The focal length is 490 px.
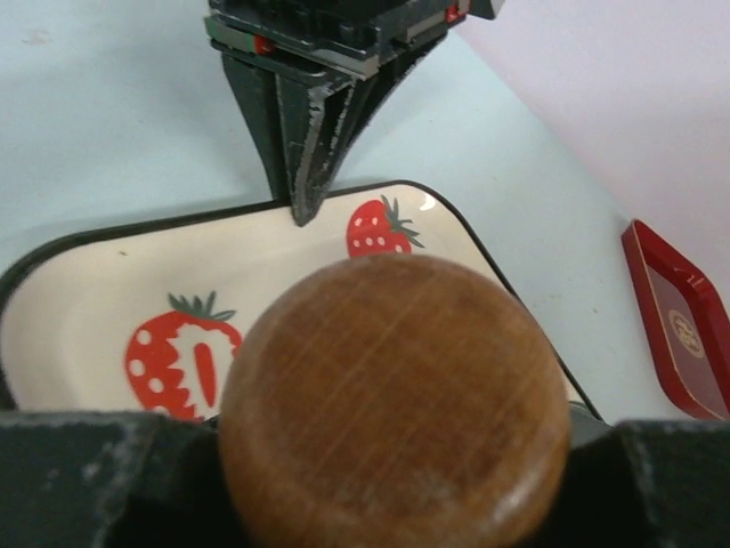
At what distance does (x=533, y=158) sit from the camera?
1.669 feet

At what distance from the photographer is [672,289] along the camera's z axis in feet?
1.759

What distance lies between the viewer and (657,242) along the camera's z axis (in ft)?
1.788

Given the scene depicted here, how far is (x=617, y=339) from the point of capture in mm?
400

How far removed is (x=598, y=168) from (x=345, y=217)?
1.439ft

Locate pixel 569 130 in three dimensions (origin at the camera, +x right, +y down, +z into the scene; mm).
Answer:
(250, -175, 579)

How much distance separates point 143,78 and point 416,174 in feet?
0.608

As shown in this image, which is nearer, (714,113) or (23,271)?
(23,271)

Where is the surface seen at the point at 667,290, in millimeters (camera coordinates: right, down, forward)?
(343, 19, 525)

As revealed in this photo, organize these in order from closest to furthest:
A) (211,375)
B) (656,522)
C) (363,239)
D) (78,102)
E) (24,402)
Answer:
(656,522) → (24,402) → (211,375) → (78,102) → (363,239)

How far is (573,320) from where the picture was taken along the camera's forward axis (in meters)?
0.377

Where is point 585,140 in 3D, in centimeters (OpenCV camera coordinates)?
(26.9, -16.2, 57.6)

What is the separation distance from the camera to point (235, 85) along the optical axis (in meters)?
0.214

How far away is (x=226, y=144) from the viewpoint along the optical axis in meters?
0.275

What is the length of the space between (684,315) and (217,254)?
0.516 meters

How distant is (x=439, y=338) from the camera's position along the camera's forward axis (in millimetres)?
66

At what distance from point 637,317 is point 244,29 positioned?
42.0cm

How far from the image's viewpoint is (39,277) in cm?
16.9

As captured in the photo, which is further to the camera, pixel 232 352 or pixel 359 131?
pixel 359 131

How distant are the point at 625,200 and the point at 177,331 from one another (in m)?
0.569

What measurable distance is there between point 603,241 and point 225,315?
1.382ft

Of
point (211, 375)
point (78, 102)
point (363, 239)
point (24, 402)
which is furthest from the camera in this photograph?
point (363, 239)

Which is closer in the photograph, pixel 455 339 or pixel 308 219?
pixel 455 339
